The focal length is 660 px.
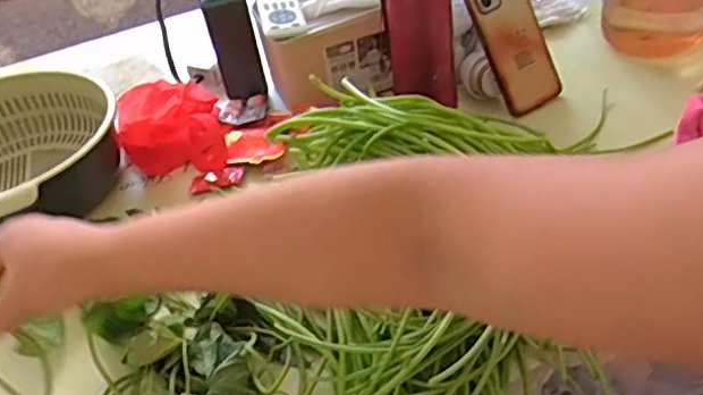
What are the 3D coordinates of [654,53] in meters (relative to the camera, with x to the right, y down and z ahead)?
(0.362, -0.171, 0.755)

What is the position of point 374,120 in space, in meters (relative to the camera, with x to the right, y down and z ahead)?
(0.020, -0.065, 0.561)

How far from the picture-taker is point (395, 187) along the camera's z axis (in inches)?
13.63

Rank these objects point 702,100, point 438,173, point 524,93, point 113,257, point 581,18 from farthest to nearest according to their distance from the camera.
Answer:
1. point 581,18
2. point 524,93
3. point 702,100
4. point 113,257
5. point 438,173

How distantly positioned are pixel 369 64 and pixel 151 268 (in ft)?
1.337

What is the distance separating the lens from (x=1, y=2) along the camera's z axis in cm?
132.3

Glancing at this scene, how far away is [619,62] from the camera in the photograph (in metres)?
0.755

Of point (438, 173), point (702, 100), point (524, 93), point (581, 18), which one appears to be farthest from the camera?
point (581, 18)

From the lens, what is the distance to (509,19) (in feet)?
2.257

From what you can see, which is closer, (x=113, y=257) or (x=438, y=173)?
(x=438, y=173)

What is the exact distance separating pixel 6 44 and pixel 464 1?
101.4 centimetres

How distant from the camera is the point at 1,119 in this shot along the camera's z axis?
737mm

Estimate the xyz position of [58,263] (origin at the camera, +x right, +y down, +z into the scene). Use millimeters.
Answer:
(-180, 41, 426)

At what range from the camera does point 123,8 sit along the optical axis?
1355 mm

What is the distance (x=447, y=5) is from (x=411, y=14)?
36mm

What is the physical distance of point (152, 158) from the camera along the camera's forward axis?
2.330 feet

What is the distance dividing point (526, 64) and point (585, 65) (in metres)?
0.099

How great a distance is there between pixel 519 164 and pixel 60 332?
0.402m

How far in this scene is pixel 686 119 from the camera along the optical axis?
0.589 metres

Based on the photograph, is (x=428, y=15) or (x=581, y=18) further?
(x=581, y=18)

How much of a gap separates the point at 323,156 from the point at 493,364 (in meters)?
0.232

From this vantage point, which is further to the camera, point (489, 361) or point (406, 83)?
point (406, 83)

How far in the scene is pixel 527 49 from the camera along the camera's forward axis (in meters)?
0.696
